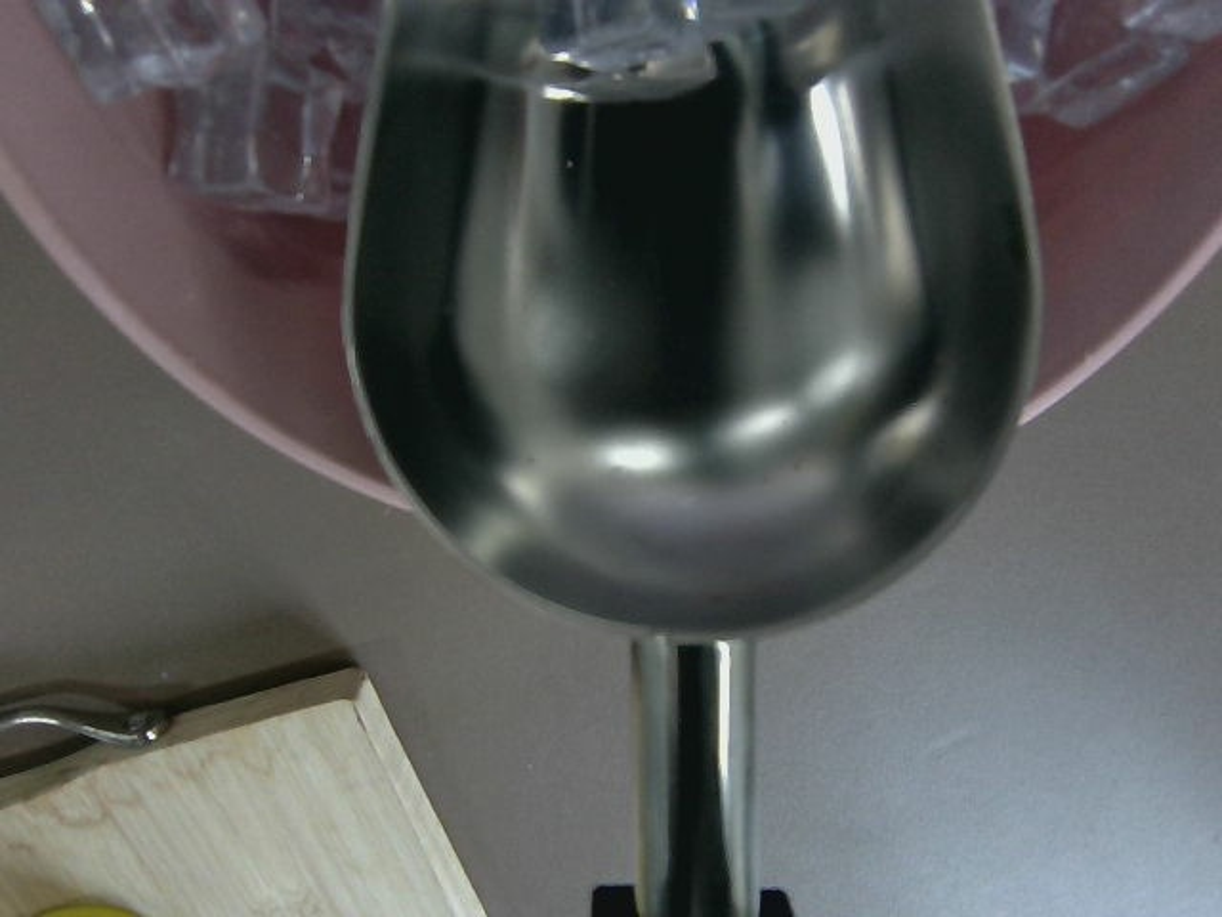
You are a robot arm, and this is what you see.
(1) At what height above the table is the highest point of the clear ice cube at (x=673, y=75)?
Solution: about 3.4 inches
